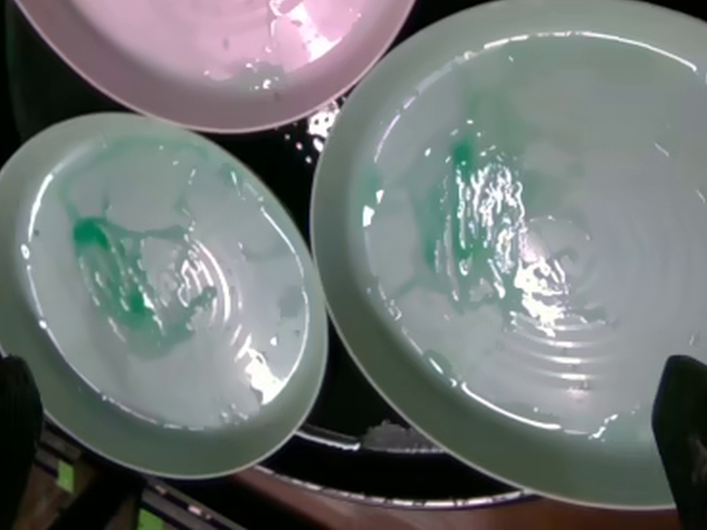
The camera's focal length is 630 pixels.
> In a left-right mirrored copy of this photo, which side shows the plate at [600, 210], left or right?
Left
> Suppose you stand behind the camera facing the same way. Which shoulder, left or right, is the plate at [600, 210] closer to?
Right
